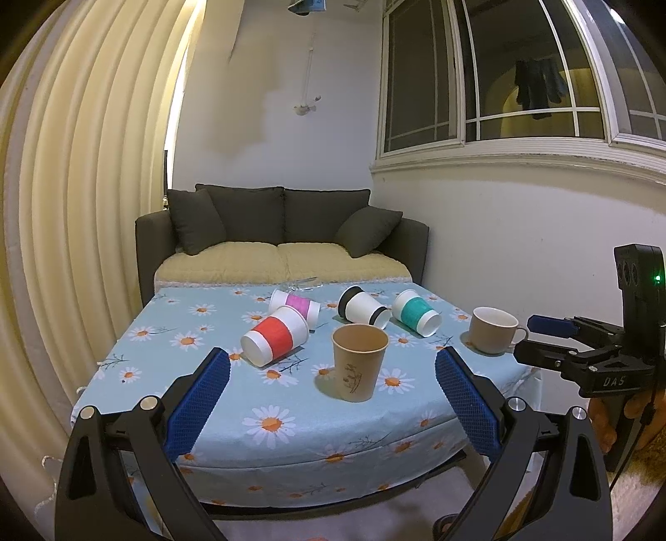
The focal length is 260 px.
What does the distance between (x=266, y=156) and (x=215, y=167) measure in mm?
347

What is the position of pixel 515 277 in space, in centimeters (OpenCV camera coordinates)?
(63.2, -0.4, 73.8)

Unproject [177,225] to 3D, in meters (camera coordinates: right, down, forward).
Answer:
(-0.731, -0.246, 1.013)

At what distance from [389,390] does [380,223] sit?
1057 millimetres

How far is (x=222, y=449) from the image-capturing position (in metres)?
0.223

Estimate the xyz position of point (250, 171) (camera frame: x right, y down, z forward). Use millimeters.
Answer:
(-553, -701, 1517)

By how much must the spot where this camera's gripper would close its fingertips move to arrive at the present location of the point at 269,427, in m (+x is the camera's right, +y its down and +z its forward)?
(-0.076, 0.136, 0.124)

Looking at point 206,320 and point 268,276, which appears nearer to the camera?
point 206,320

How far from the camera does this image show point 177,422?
0.064 metres

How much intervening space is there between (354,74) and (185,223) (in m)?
1.559

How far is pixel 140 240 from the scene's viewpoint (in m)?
0.813

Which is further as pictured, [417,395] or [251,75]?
[251,75]

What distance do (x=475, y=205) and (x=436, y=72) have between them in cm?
80.5

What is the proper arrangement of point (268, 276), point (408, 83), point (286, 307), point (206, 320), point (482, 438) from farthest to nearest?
1. point (408, 83)
2. point (268, 276)
3. point (206, 320)
4. point (286, 307)
5. point (482, 438)

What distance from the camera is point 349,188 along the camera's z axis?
1.730 metres

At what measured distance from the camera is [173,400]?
0.070 m

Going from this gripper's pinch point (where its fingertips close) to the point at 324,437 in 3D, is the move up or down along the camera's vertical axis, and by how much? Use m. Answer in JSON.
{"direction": "down", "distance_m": 0.151}

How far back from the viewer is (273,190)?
4.798 feet

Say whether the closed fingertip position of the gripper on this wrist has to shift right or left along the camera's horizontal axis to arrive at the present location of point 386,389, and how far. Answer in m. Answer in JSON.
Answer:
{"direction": "right", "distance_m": 0.074}

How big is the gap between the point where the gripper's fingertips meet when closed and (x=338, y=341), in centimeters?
19.4

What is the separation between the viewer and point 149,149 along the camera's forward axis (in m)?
1.114

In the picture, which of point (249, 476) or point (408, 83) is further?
point (408, 83)

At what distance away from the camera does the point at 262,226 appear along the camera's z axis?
4.745 feet

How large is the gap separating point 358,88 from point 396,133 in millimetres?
515

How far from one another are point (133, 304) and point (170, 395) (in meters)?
1.411

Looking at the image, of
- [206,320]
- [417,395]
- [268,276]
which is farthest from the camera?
[268,276]

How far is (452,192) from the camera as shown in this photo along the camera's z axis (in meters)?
1.029
